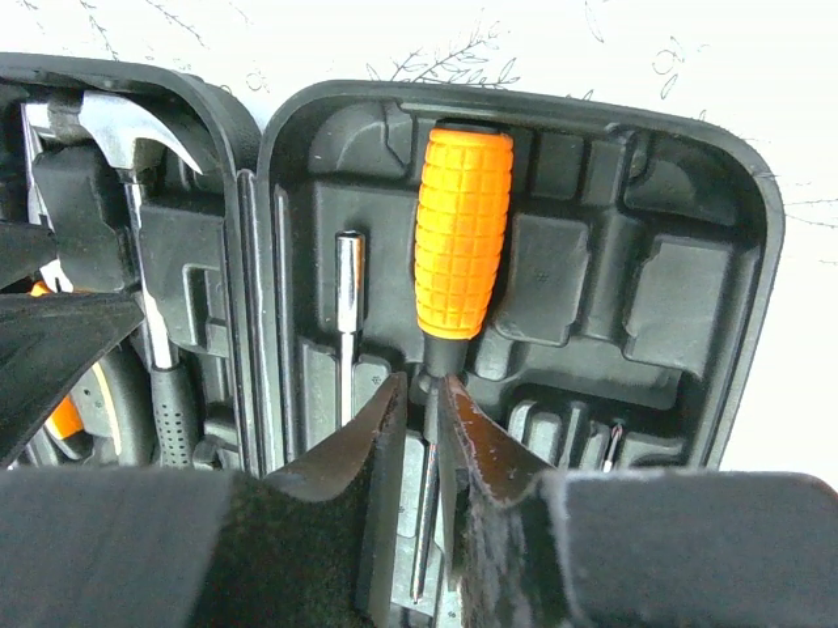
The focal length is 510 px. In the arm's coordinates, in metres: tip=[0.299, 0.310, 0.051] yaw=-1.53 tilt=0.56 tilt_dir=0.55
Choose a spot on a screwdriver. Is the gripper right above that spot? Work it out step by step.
Screwdriver: at (466, 173)
Where the gripper would land: (436, 359)
Offset right in the picture ~ 0.009 m
Offset up in the picture ~ 0.058 m
Picture right, in the arm's axes = (cos(yaw), sin(yaw)) = (cos(-1.53), sin(-1.53)) = (0.041, -0.999)
Picture up, in the arm's axes = (-sin(yaw), cos(yaw)) = (0.999, 0.041)
Move = offset right * picture right + offset up * picture up = 0.009 * (0.041, -0.999) + 0.058 * (0.999, 0.041) = (0.058, -0.007) m
Goal = tip + move = (0.299, 0.310) + (0.058, -0.007) = (0.357, 0.303) m
Distance to move = sqrt(0.058**2 + (-0.007)**2) = 0.058 m
Lined up (within 0.02 m)? 0.058 >= 0.02, so no
